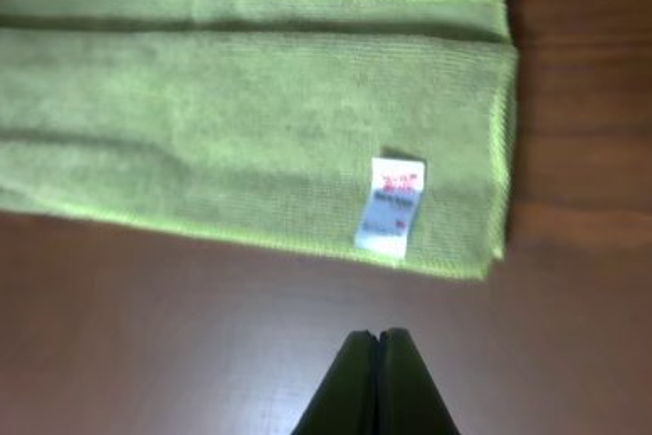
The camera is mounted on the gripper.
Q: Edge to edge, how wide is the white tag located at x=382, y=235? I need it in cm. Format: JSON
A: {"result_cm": 2.0}
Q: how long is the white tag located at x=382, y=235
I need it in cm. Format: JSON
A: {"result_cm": 3.7}
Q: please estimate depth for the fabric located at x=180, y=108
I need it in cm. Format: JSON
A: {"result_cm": 23.9}
